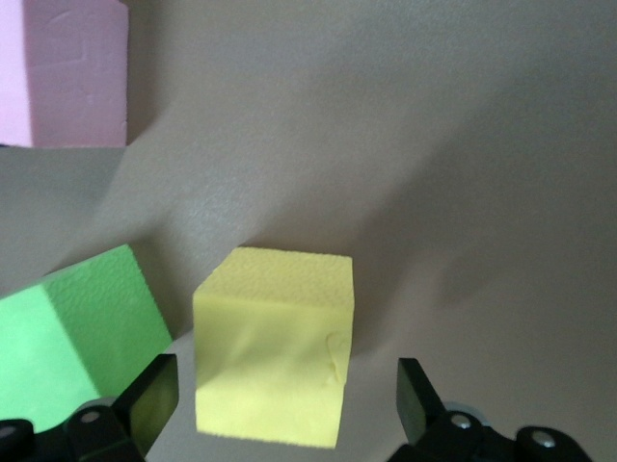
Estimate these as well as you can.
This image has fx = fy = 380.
Q: What movement along the gripper's own three axes takes its tips to the yellow block located at [273, 308] (m)?
A: left: 0.004, up: 0.038, back: 0.024
Q: For a student exercise: find the displacement, in the gripper frame, from the fingertips to the green block located at [84, 329]. Measure in m.
A: left: 0.085, up: 0.023, back: 0.008
Q: what's the in-plane offset to the pink block located at [63, 47] from the tool tip's line
Measure in m.
A: left: 0.081, up: 0.133
